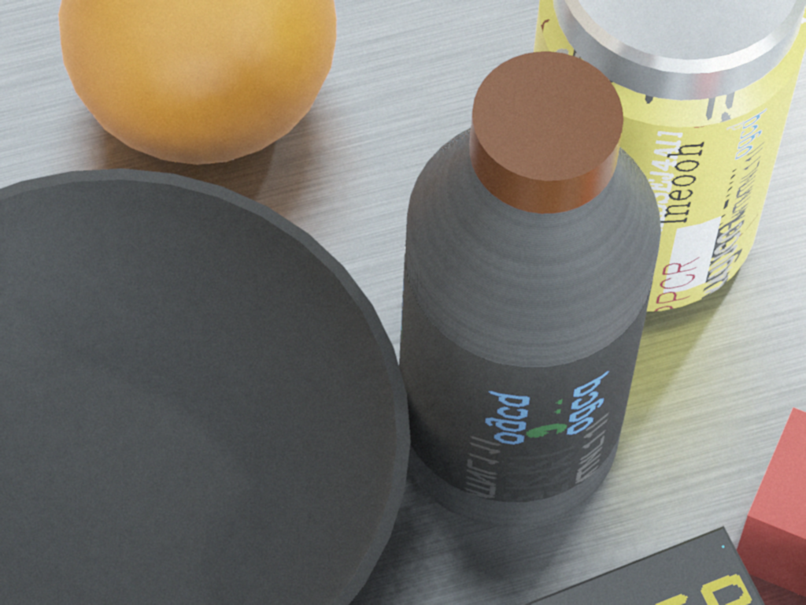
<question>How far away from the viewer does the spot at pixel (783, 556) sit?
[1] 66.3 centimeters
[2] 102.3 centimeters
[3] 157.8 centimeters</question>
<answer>[1]</answer>
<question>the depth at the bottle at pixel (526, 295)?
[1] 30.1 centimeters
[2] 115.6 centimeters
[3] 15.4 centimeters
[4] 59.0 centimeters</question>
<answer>[4]</answer>
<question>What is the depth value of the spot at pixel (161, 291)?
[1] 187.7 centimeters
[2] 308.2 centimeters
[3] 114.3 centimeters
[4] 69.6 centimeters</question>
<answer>[4]</answer>
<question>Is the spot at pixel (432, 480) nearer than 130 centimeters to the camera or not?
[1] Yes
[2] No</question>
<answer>[1]</answer>
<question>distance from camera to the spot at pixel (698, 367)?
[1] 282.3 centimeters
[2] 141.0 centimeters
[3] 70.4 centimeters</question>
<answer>[3]</answer>
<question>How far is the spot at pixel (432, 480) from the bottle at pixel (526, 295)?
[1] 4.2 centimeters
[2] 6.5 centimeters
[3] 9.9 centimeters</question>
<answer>[3]</answer>
